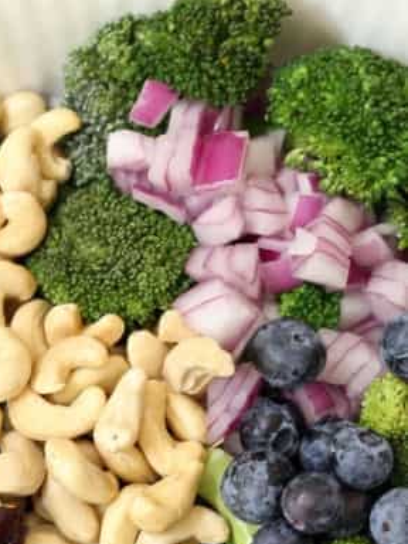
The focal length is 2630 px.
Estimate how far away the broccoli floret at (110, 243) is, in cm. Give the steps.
Opposite edges: (48, 225), (182, 292)
Real size ≈ 3.3 cm
Size in pixels = √((182 - 48)² + (292 - 225)²) = 150 px
Distance from the camera = focal length · real size / size in pixels = 2630 · 3.3 / 150 = 57.9 cm
